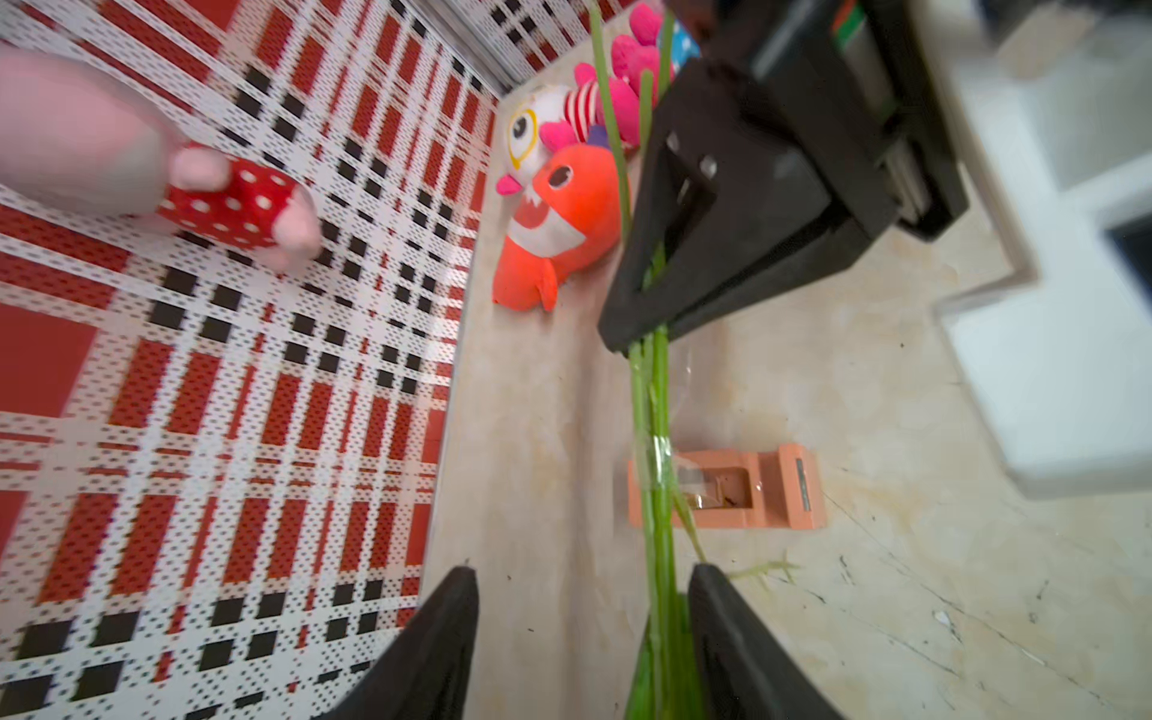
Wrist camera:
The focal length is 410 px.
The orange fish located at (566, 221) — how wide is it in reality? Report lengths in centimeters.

Best guess: 9.3 cm.

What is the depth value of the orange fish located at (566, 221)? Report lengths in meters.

I'd estimate 0.351 m.

